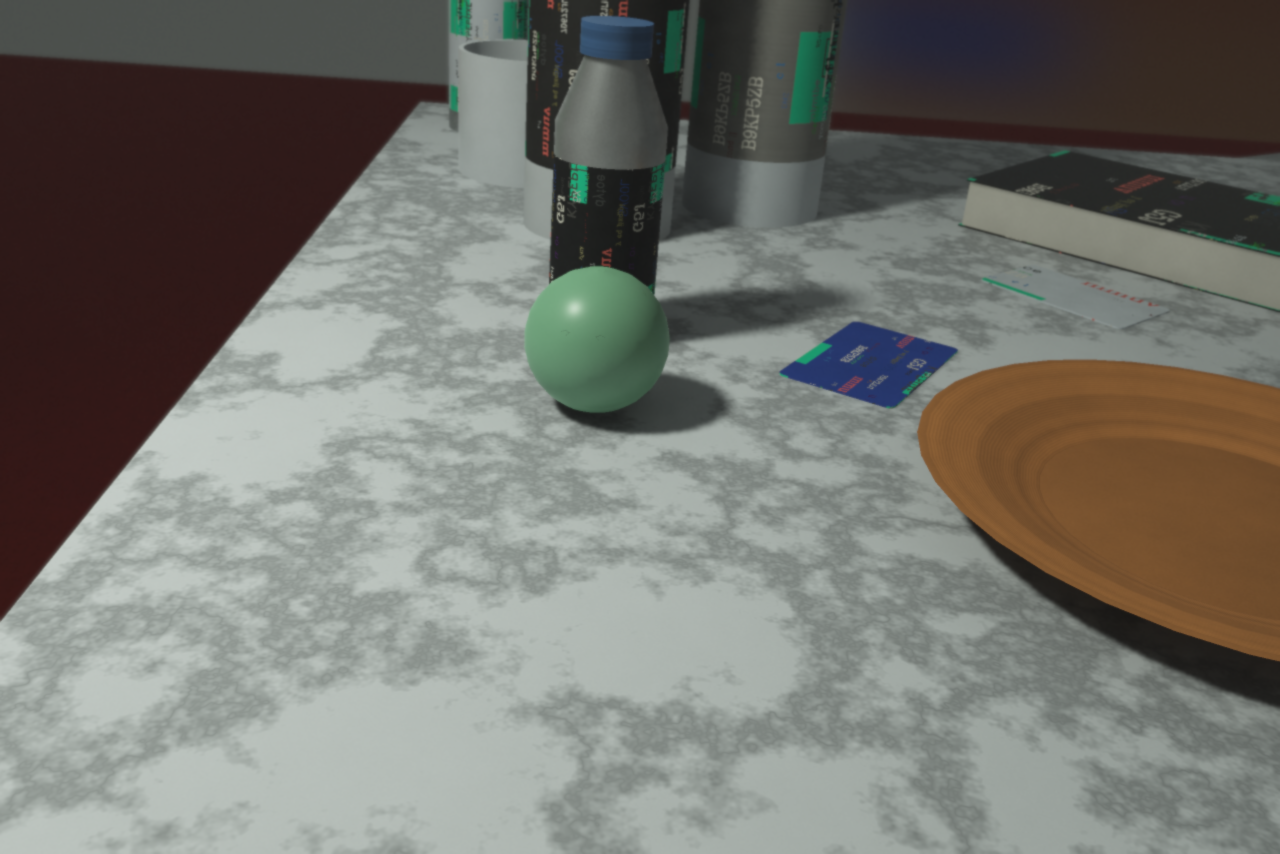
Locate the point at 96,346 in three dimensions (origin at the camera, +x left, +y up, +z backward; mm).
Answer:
(1074, 159, -2272)

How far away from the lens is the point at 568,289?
16.92 inches

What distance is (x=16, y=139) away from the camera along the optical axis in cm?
364.7

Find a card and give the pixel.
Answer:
(870, 364)

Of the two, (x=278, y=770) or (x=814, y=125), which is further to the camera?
(x=814, y=125)

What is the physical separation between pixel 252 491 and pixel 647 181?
0.687ft

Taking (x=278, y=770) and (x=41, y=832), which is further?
(x=278, y=770)

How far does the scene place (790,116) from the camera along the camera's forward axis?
68.0 cm

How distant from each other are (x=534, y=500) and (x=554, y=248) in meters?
0.155

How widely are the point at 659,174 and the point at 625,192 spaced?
2.0cm

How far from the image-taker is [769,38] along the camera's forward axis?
0.659 m

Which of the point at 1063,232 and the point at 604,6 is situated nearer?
the point at 604,6

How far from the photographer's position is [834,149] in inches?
36.31

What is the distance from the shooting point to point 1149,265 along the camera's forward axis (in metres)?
0.672

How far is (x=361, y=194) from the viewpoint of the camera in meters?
0.711

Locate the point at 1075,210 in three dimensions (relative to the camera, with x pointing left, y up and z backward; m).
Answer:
(-0.262, 0.130, -0.691)

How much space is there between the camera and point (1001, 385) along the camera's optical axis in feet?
1.540

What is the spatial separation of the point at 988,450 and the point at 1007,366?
0.231 ft
